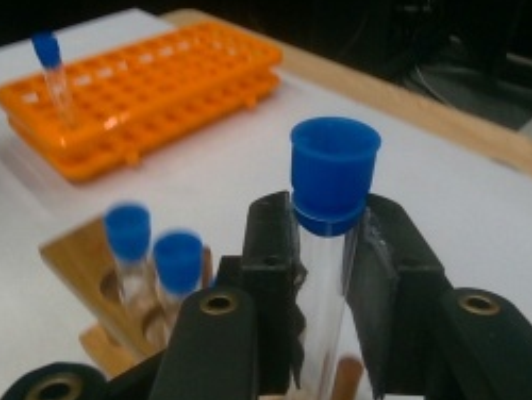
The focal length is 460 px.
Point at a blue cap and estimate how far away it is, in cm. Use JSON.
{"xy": [335, 141], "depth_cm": 7.2}
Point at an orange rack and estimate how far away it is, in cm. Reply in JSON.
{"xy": [156, 88], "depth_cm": 40.0}
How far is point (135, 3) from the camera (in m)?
1.391
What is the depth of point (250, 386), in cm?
5.3
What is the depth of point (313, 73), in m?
0.574
